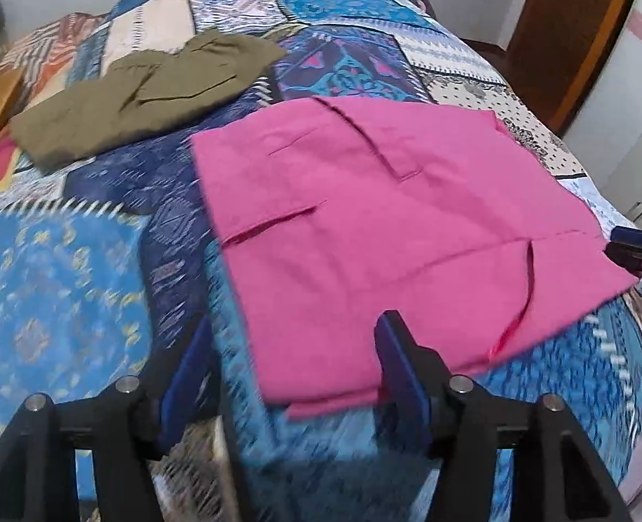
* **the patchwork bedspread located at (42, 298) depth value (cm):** 16.6
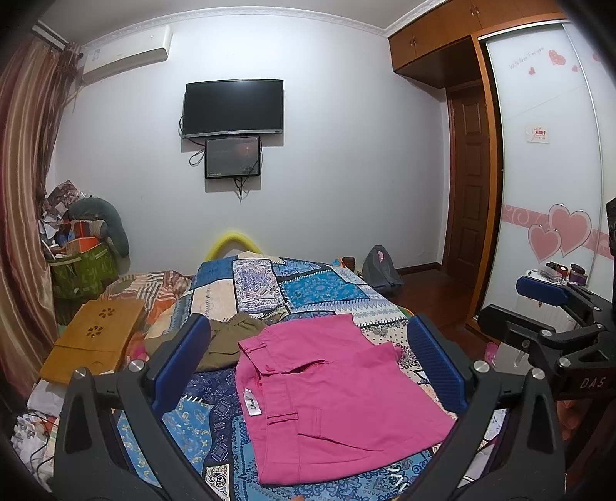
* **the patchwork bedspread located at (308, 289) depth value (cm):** 82.3
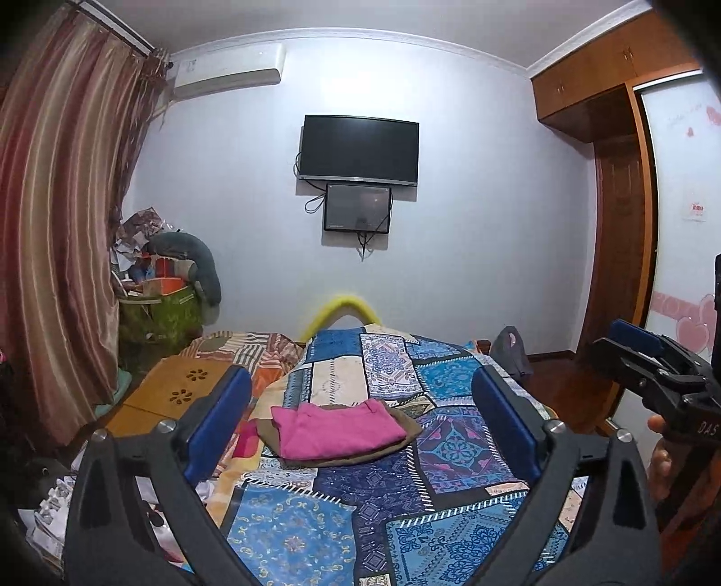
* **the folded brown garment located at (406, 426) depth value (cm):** 56.2
